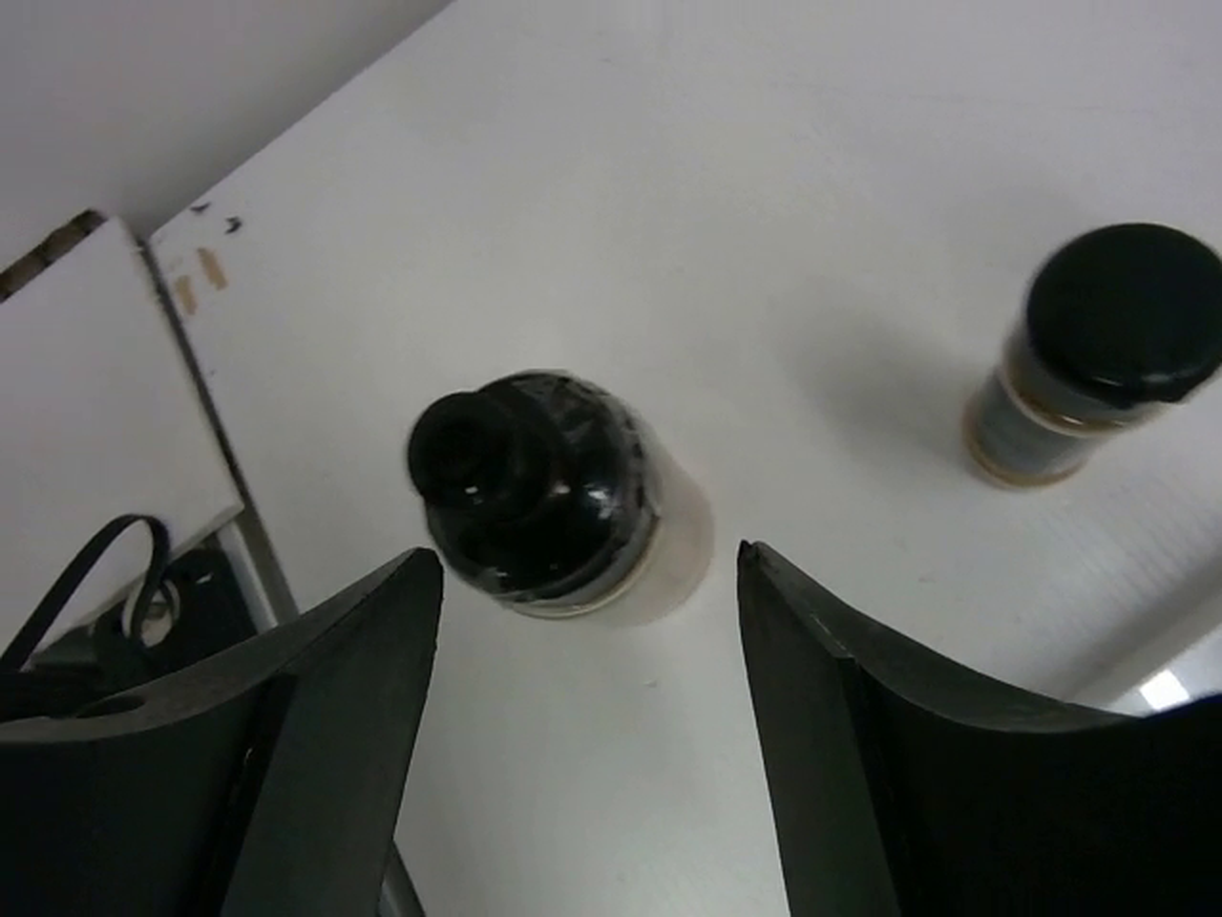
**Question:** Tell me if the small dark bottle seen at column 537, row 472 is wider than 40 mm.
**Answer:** Yes

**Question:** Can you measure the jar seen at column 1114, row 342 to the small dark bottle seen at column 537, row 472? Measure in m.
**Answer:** 0.124

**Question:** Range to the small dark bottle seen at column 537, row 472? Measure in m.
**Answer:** 0.157

